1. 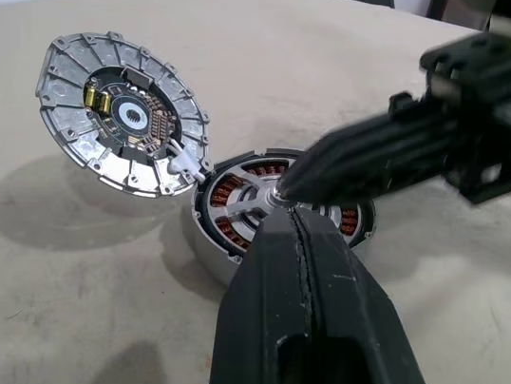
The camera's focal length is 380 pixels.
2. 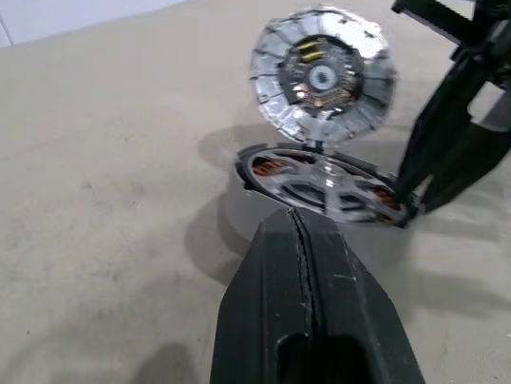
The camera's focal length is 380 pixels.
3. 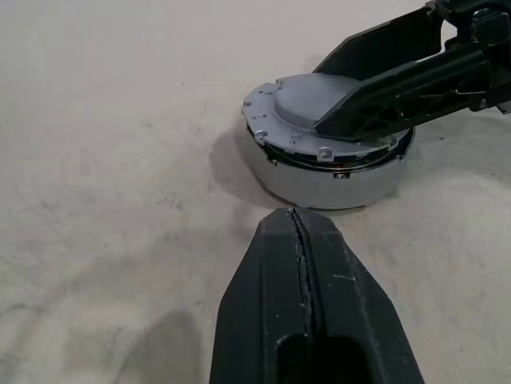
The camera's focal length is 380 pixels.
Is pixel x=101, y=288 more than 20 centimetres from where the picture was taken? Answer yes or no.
no
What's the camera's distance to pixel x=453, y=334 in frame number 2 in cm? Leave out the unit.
15.0
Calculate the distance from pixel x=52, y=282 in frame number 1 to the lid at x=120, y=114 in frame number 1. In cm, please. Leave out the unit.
8.5
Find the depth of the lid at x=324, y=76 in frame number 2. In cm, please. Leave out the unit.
20.0
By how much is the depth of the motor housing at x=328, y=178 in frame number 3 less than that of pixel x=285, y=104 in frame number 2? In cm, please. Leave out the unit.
3.8
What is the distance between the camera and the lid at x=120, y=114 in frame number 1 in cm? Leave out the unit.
18.3
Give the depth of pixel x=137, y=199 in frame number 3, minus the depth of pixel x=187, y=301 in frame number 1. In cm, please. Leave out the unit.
3.3
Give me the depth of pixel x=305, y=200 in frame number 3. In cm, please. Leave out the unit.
18.4
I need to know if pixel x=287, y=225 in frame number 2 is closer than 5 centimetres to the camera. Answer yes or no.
no
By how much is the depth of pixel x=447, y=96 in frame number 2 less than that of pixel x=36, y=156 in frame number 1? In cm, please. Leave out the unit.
8.3
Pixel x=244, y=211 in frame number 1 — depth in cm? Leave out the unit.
18.4
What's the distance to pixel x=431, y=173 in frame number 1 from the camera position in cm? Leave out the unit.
13.8
